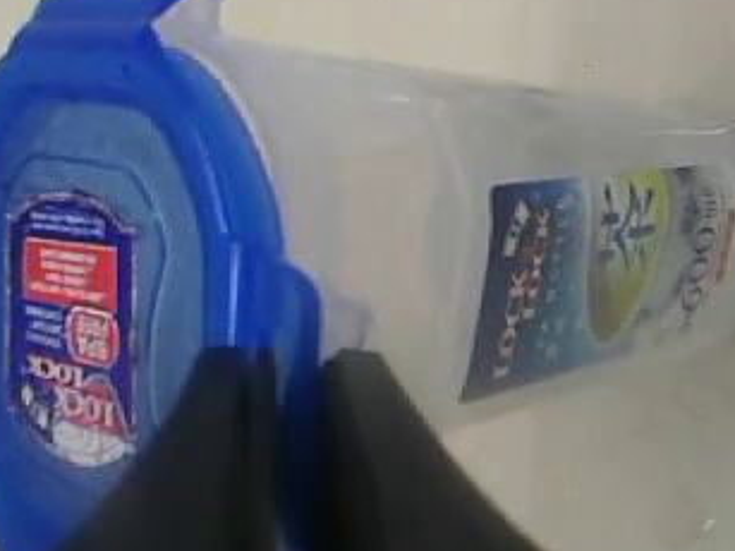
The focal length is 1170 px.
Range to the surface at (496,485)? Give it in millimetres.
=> Somewhere near 339 mm.
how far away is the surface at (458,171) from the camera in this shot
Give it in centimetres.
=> About 18.1 cm from the camera.
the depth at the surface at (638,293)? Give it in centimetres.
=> Estimated at 22.7 cm.
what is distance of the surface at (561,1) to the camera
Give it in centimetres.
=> Roughly 30.7 cm.
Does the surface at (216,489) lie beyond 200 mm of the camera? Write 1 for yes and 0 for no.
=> 0
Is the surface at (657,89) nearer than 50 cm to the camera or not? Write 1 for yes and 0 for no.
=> 1
